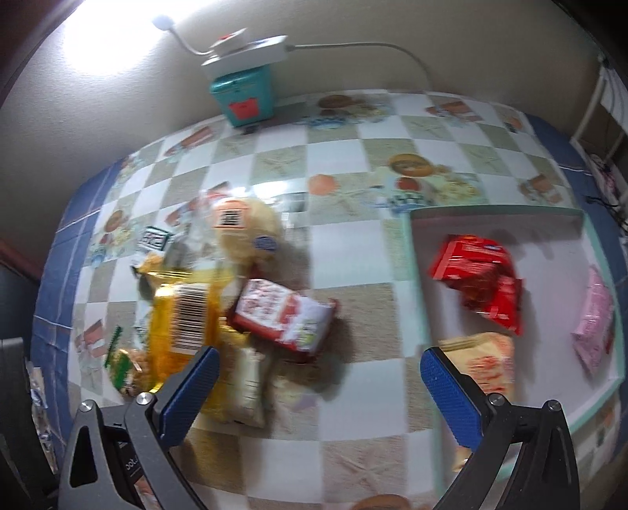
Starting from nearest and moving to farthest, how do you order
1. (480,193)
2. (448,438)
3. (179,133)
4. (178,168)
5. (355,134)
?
(448,438) → (480,193) → (355,134) → (178,168) → (179,133)

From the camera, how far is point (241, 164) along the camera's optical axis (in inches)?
10.65

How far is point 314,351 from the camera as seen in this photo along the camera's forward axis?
0.525ft

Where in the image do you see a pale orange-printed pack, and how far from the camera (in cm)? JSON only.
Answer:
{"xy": [485, 361], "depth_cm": 12.4}

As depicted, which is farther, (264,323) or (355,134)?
(355,134)

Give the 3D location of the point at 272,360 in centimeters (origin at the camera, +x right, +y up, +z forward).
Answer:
(-3.6, -6.7, 18.1)

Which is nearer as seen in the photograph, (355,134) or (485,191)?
(485,191)

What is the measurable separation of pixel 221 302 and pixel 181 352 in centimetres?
5.0

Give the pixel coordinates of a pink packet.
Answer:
(595, 318)

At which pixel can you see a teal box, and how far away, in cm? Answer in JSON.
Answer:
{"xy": [245, 96], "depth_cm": 25.5}

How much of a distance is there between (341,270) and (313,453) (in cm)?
15.3

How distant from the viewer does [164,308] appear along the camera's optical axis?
0.457 ft

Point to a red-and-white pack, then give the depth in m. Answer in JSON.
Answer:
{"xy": [287, 314], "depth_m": 0.168}

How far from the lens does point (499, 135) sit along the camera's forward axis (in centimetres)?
25.0

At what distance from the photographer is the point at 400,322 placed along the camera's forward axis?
18.1 centimetres

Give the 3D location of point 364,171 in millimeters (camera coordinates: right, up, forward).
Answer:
(50, 114, 241)

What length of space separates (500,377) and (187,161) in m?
0.44

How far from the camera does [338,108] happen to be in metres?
0.30

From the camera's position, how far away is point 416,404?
156mm

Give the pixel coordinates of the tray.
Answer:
(421, 282)

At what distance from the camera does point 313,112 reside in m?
0.30

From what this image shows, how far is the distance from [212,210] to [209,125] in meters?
0.27
